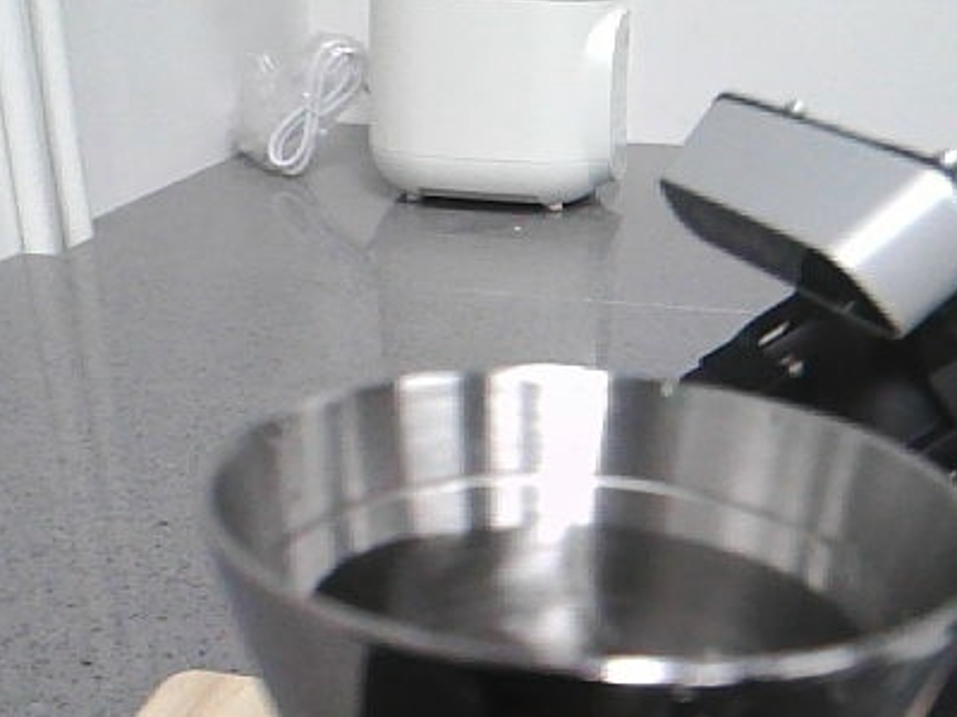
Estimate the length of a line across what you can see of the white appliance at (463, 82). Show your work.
Real size ≈ 19.9 cm
Edge pixels: (369, 82), (623, 82)
Size in the image = 623 - 369 = 254 px
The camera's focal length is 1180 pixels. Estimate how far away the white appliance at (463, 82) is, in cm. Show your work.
Distance from the camera = focal length · real size / size in the image = 1180 · 19.9 / 254 = 92.4 cm
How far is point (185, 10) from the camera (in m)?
0.952
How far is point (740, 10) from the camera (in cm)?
117.3
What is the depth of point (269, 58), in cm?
106.8
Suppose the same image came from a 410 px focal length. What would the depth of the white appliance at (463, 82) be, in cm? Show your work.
Distance from the camera = focal length · real size / size in the image = 410 · 19.9 / 254 = 32.1 cm
